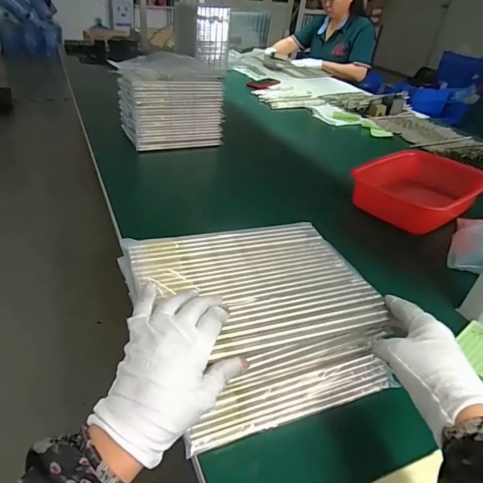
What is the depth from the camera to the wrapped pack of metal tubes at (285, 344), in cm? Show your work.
Edge pixels: (186, 457), (398, 385)
Actual span across the line of sight ≈ 25.6 cm
Span in pixels = √((398 − 186)² + (457 − 385)²) = 224 px
Focal length ≈ 390 px
Depth = focal length × actual span / span in pixels = 390 × 25.6 / 224 = 44.6 cm
